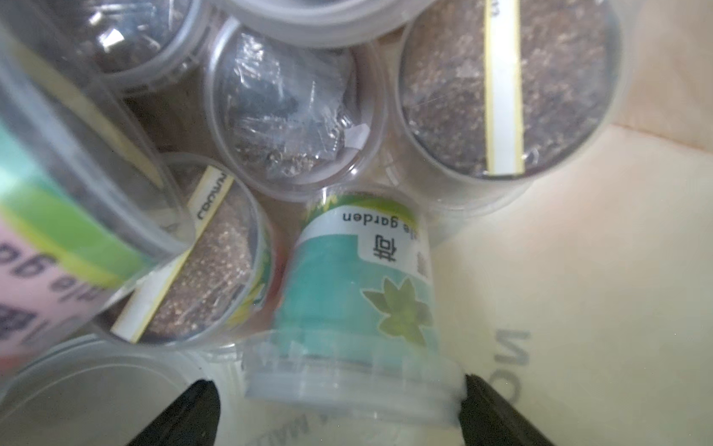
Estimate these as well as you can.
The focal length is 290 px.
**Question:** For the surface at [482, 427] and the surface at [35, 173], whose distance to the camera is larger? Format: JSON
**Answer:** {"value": "surface at [482, 427]"}

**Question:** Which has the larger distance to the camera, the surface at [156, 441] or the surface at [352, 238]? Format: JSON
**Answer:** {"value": "surface at [352, 238]"}

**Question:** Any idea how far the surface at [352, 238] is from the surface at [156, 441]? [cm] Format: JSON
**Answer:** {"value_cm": 6.9}

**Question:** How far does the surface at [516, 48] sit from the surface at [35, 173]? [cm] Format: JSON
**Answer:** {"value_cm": 10.9}

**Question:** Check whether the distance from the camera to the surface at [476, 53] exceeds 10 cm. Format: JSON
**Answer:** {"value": false}

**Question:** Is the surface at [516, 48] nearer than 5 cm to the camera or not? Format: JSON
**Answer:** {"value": false}

